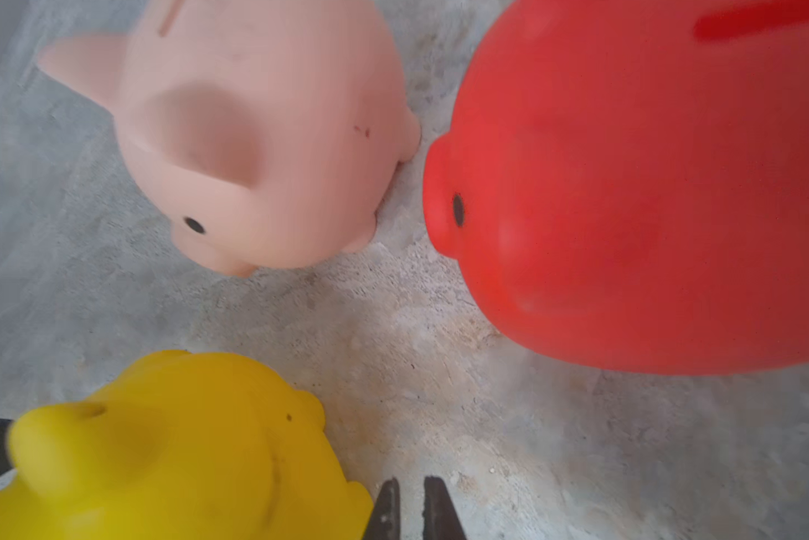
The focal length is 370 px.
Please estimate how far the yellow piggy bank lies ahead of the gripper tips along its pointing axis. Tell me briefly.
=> 6 millimetres in the pointing direction.
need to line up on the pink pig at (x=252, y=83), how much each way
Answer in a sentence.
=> Move the gripper 50 millimetres to the left and 88 millimetres up.
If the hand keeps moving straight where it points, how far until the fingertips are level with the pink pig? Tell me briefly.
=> Around 64 millimetres forward.
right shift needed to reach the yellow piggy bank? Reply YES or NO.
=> NO.
